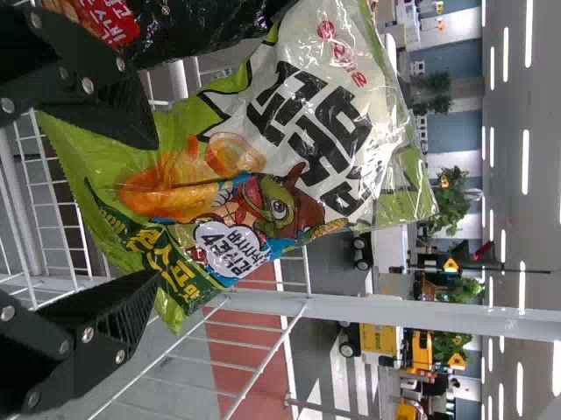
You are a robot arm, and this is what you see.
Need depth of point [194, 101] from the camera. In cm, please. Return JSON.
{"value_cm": 21.1}
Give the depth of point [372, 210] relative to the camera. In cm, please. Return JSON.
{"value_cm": 21.8}
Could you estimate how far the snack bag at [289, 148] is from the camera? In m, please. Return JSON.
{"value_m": 0.197}
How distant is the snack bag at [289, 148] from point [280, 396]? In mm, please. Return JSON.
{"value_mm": 2770}
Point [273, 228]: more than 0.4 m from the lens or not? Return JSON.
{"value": false}
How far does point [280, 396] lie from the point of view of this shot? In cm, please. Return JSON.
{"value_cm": 255.8}
